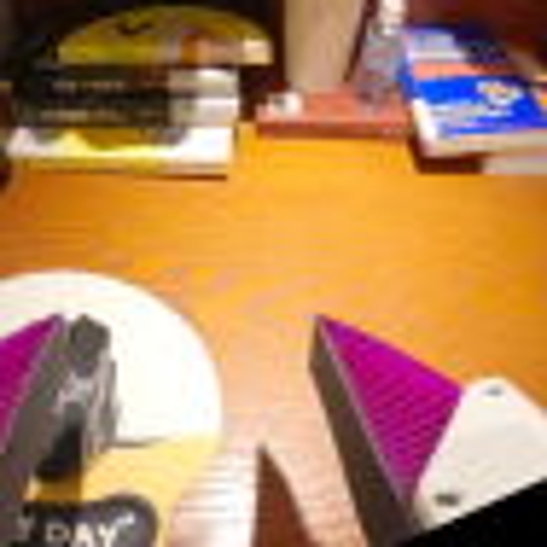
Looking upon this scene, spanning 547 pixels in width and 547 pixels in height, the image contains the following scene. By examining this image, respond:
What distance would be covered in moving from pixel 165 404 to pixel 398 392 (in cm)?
23.8

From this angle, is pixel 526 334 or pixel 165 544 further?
pixel 526 334

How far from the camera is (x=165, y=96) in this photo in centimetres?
43.6

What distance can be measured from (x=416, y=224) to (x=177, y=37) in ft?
0.930

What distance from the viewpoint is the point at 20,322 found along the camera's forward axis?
13.81 inches

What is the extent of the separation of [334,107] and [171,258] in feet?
0.757

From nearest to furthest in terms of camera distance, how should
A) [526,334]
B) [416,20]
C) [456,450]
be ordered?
[456,450]
[526,334]
[416,20]

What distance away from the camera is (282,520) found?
0.968 ft

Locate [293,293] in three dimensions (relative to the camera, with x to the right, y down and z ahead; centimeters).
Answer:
(1.6, 1.6, 39.5)

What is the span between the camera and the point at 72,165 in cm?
44.4

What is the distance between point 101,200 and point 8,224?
0.088 metres

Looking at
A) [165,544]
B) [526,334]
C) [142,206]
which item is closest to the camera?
[165,544]

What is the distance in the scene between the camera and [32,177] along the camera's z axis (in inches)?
17.30

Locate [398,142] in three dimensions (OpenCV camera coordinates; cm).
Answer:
(13.3, -12.9, 51.0)

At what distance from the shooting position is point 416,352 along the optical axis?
1.219ft

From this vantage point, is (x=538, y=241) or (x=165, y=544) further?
(x=538, y=241)

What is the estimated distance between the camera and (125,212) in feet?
1.400

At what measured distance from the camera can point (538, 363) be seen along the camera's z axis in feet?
1.205

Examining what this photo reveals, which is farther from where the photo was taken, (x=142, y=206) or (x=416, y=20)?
(x=416, y=20)

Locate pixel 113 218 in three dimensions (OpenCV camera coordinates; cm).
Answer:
(-13.7, -4.5, 42.3)

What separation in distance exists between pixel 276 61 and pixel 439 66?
0.610 ft

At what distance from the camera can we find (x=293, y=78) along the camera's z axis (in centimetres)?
50.1

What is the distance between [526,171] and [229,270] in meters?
0.328
